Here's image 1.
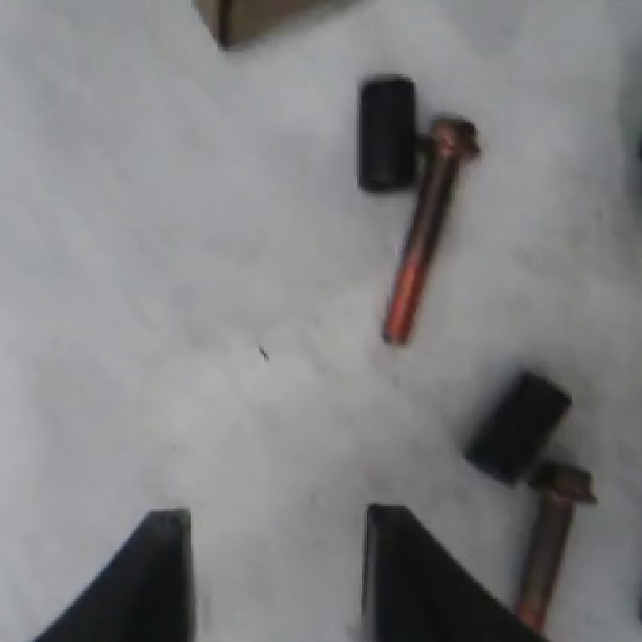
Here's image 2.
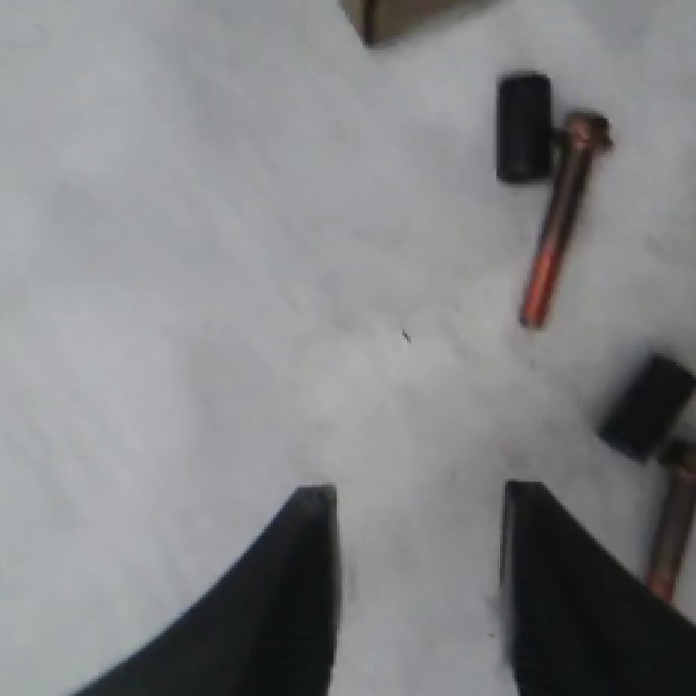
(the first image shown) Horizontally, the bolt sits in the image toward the right.
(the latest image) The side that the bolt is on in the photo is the right.
